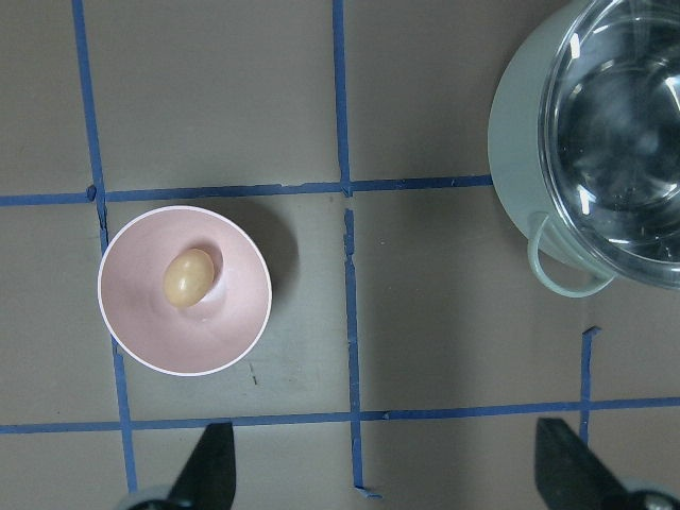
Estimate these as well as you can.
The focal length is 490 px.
Looking at a see-through print of this image from the printed side, is the egg seen at <189, 273> to the right or left of the lid?
Left
Were the wrist camera rolled upside down about its lens axis, would the egg seen at <189, 273> show up to the left or right of the lid?
Right
